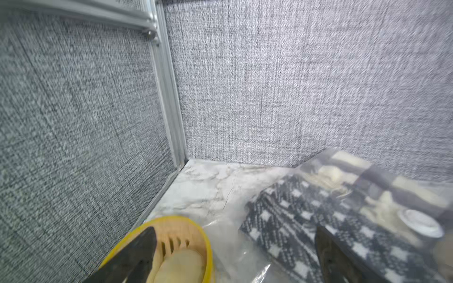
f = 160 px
### How far sideways must you move the gripper to be aligned with the yellow steamer basket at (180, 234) (cm)? Round it.
8 to the left

### How far in front of the tool tip does the yellow steamer basket sit along the gripper's pointing direction, ignoring sideways offset (cm)? Round it. Leave out the unit.
11

### Looking at this wrist-camera photo, should the end effector go up or down to be pointed right at the yellow steamer basket?
down

